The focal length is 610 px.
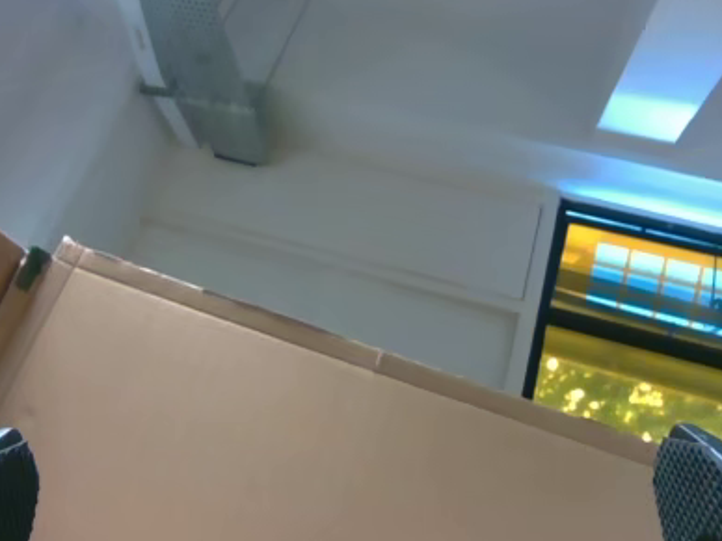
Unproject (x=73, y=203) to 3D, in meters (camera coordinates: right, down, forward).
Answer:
(-1.232, -0.288, 2.546)

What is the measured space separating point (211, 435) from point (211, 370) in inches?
3.51

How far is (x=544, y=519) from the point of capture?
2.649ft

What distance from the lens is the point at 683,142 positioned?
8.054ft

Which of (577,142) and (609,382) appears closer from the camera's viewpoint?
(577,142)

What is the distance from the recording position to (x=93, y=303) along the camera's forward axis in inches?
34.51

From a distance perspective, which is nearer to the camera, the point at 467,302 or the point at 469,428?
the point at 469,428

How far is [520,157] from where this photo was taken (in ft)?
8.713

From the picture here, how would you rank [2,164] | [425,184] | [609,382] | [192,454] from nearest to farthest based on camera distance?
[192,454], [2,164], [609,382], [425,184]

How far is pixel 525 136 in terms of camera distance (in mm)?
2514

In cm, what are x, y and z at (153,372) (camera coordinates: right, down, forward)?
(-29.2, 14.3, 84.8)

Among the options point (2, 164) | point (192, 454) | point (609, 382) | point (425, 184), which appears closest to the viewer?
point (192, 454)

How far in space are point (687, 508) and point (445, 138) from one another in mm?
2678

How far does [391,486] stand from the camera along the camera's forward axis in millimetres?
812

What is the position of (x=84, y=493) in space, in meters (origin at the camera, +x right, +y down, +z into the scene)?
(-0.359, 0.290, 0.785)

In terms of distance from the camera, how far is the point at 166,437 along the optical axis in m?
0.817

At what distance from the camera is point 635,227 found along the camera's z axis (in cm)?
287.5

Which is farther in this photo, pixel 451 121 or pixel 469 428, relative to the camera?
pixel 451 121

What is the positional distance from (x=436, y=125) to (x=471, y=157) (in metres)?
0.258

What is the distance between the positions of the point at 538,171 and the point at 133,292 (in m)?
2.217

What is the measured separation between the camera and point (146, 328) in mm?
871

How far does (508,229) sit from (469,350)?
60.7 centimetres

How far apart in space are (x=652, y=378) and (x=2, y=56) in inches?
117.64
